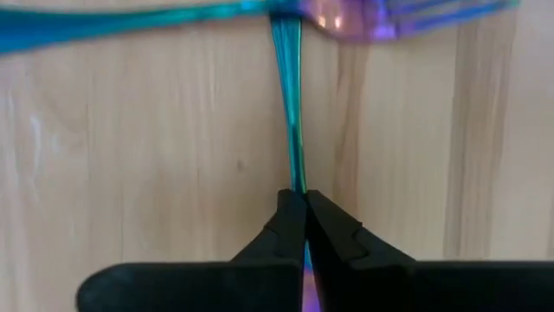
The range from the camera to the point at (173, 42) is 97 mm.
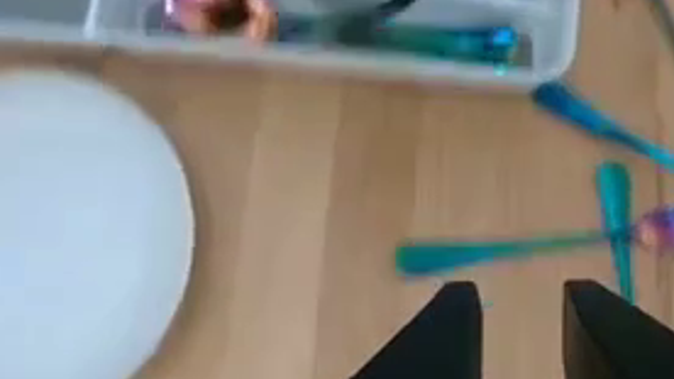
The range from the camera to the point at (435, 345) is 82 mm.
